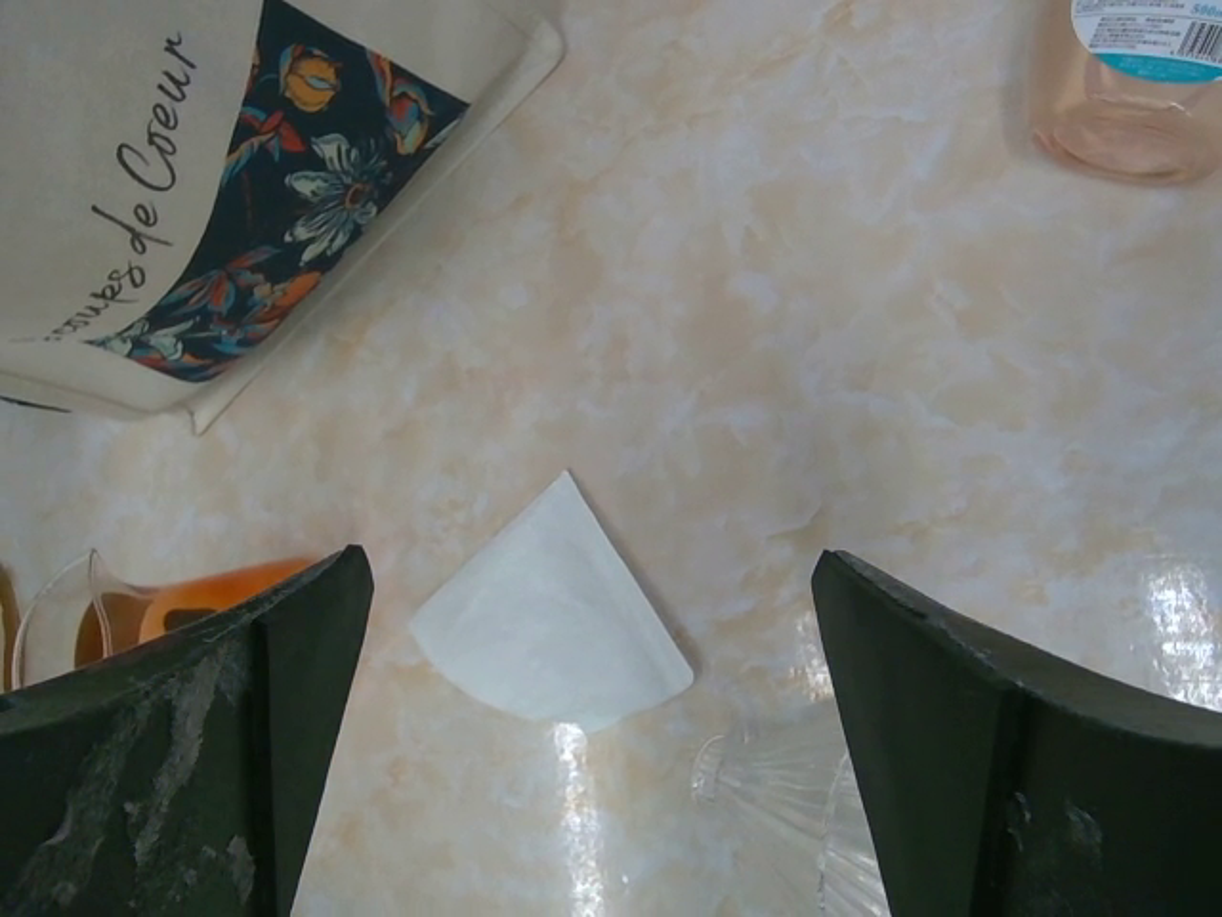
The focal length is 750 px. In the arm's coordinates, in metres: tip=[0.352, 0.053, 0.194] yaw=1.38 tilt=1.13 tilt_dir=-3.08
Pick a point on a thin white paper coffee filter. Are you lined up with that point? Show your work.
Thin white paper coffee filter: pixel (545, 629)
Going straight down, the gripper lands at: (803, 592)
Offset right in the image ≈ -0.122 m
Offset up in the image ≈ -0.015 m
Image right, in the arm's axes = (cos(yaw), sin(yaw)) = (cos(1.38), sin(1.38)) = (0.190, 0.982)
Image up, in the arm's axes = (-sin(yaw), cos(yaw)) = (-0.982, 0.190)
Move = offset right · image right + offset up · image up = -0.122 · (0.190, 0.982) + (-0.015) · (-0.982, 0.190) = (-0.008, -0.123) m
Target = tip + move = (0.352, 0.053) + (-0.008, -0.123) = (0.344, -0.070) m
Distance to move = √((-0.008)² + (-0.123)²) = 0.123 m
Lined up (within 0.02 m)? 0.123 ≥ 0.02, so no
